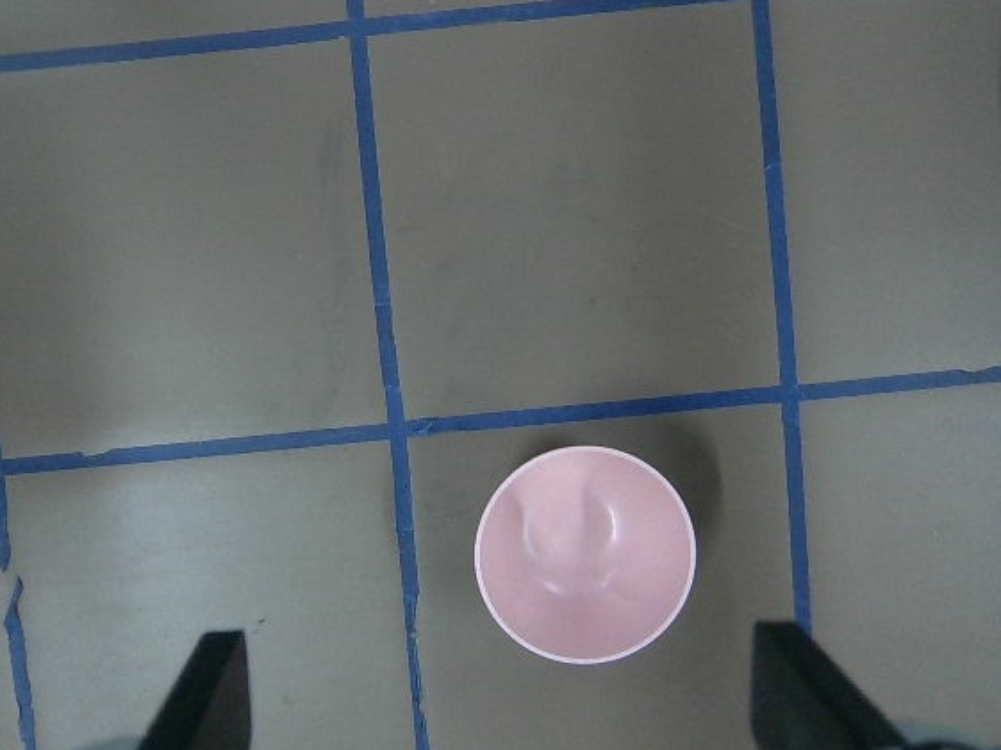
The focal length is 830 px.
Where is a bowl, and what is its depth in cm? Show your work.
Position in the image: (586, 536)
Opposite edges: (475, 555), (694, 555)
Span in pixels = 694 - 475 = 219 px
Physical span ≈ 12.0 cm
Depth = focal length · physical span / span in pixels = 830 · 12.0 / 219 = 45.5 cm
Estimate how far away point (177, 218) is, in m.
0.49
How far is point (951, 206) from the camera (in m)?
0.48
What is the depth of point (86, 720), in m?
0.51
